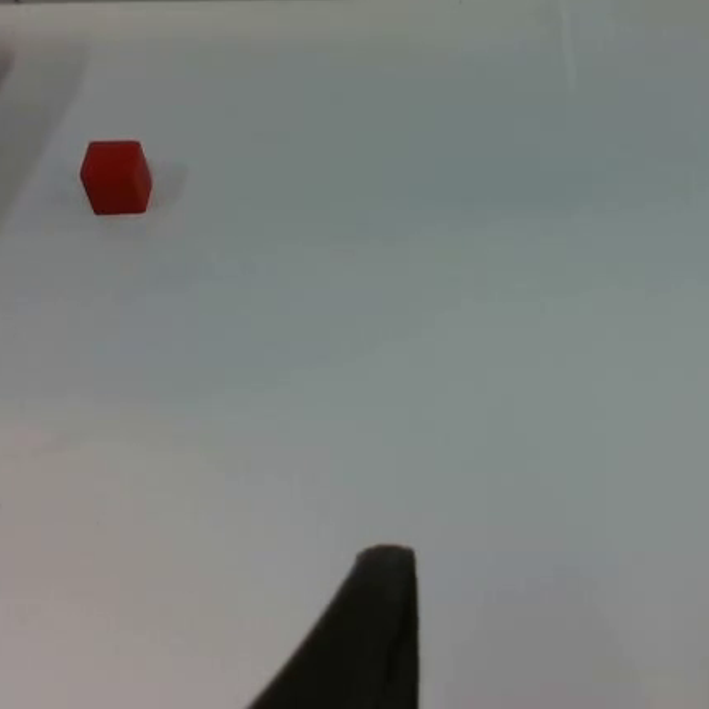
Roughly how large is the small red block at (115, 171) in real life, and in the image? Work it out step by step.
Physical span ≈ 4.0 cm
Opposite edges: (115, 141), (115, 214)
Span in the image = 214 - 141 = 73 px
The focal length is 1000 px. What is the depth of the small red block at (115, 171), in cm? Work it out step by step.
Depth = focal length · physical span / span in the image = 1000 · 4.0 / 73 = 54.8 cm
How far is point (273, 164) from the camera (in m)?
0.597
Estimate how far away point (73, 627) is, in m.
0.412
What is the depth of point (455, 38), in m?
0.682
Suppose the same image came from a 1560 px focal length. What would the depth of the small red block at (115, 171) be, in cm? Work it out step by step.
Depth = focal length · physical span / span in the image = 1560 · 4.0 / 73 = 85.5 cm
